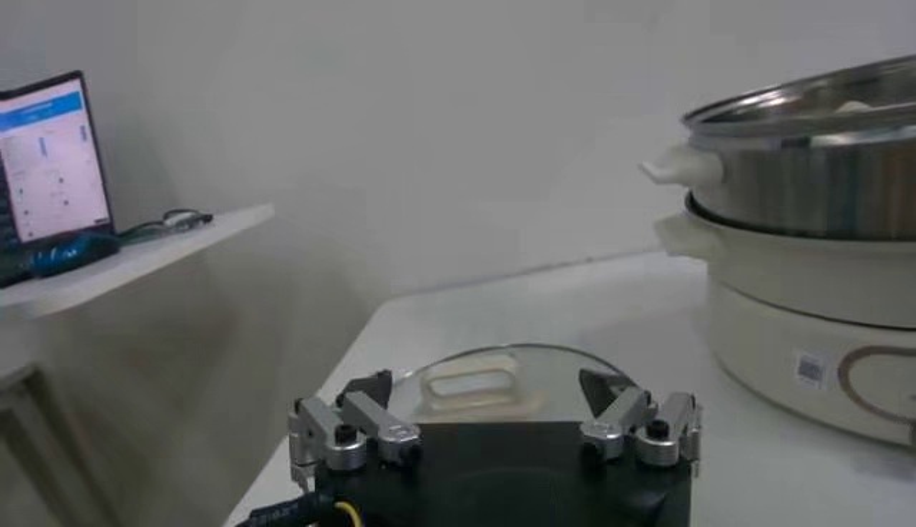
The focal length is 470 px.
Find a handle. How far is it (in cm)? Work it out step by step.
Pixel: (689, 166)
Opposite edges: (640, 166), (722, 166)
Apparent span = 722 - 640 = 82 px
Actual span: about 6.3 cm
Distance = focal length * actual span / apparent span = 470 * 6.3 / 82 = 36.1 cm
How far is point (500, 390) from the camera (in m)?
0.40
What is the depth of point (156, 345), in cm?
90.1
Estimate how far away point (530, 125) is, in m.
0.69
